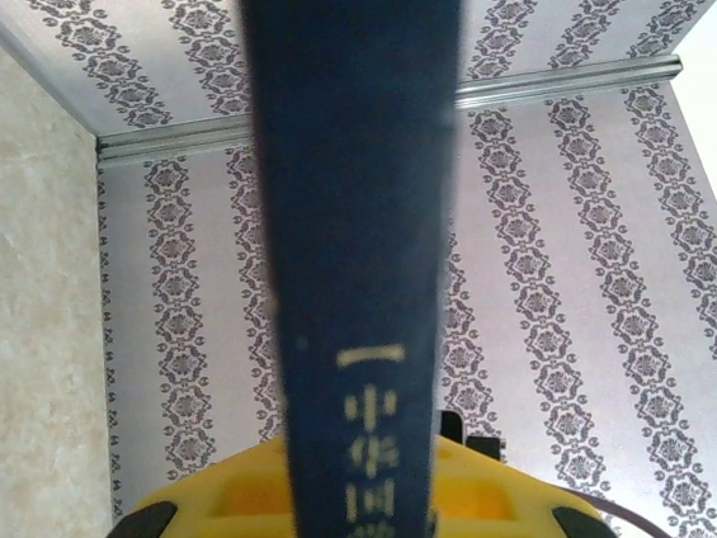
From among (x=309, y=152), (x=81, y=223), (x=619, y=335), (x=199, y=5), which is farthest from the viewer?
(x=619, y=335)

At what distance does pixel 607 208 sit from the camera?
0.788 meters

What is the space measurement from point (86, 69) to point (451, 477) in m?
0.730

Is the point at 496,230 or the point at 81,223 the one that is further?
the point at 496,230

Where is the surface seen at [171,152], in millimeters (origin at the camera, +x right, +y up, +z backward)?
(-301, 188, -805)

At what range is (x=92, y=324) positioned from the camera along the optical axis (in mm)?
625

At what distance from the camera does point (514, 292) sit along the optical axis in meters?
0.755

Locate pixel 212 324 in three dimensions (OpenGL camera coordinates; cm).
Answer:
(-21.7, -8.2, -74.3)

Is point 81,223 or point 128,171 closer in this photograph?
point 81,223

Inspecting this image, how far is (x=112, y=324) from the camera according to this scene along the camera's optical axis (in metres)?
0.740

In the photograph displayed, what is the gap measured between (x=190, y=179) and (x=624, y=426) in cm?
75.3

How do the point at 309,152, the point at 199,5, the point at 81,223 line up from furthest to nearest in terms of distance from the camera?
the point at 81,223 > the point at 199,5 > the point at 309,152

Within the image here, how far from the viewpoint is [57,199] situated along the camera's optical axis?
592 millimetres

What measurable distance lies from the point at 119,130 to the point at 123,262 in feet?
0.680

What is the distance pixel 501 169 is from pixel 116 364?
662 mm

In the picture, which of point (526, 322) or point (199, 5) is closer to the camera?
point (199, 5)

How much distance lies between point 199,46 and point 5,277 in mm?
362

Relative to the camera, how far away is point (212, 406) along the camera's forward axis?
713mm

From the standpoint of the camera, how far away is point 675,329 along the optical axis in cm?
74.1

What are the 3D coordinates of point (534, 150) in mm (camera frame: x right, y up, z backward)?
(288, 194, -813)

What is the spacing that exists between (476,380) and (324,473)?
712mm

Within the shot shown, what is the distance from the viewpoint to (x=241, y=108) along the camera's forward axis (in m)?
0.782

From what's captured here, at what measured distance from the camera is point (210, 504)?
0.064 meters
